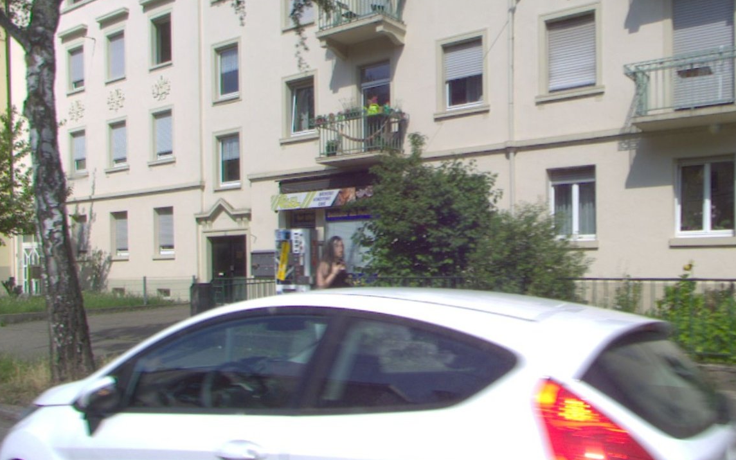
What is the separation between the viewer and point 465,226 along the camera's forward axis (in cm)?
977

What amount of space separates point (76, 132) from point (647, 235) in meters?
23.5

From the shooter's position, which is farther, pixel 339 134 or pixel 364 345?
pixel 339 134

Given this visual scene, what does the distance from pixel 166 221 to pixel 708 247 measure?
726 inches

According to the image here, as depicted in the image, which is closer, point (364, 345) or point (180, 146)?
point (364, 345)

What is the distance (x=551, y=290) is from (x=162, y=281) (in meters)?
18.5

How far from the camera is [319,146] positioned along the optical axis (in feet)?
61.6

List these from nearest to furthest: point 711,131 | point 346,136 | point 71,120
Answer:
point 711,131 → point 346,136 → point 71,120

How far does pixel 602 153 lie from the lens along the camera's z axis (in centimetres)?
1311

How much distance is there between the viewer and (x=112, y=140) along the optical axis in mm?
26171

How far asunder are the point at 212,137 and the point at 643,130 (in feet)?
47.9

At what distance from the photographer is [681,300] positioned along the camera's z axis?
1033cm

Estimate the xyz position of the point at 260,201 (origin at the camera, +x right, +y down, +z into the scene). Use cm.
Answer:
(-323, -82, 2038)

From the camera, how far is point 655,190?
40.3 ft

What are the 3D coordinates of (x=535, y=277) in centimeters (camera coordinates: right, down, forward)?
(213, 58, 778)

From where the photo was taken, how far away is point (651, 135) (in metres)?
12.4

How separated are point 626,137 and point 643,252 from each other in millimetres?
2356

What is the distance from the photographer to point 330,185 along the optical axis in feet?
59.2

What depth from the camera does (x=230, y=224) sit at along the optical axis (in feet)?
70.4

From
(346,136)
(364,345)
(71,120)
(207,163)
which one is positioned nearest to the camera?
(364,345)

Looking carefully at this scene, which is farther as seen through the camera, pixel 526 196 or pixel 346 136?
pixel 346 136

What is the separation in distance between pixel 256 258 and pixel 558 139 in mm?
10334

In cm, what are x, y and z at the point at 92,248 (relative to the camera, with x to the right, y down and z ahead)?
(-1064, 76, 2683)
